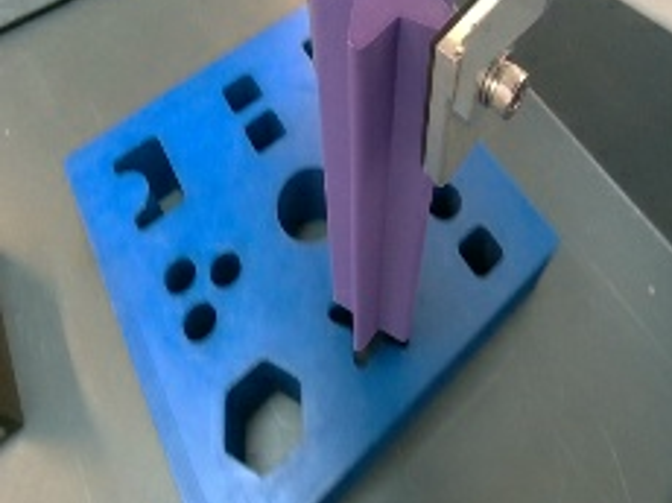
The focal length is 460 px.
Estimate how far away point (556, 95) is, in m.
0.371
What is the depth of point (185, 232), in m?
0.272
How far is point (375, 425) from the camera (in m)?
0.227
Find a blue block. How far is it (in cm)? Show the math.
Position in the image: (200, 220)
Edges: (111, 131), (408, 417)
Span in pixels = sqrt((408 - 111)**2 + (417 - 131)**2) = 412 px
Real span ~ 23.5 cm
Distance from the camera = focal length * real span / span in pixels = 460 * 23.5 / 412 = 26.2 cm
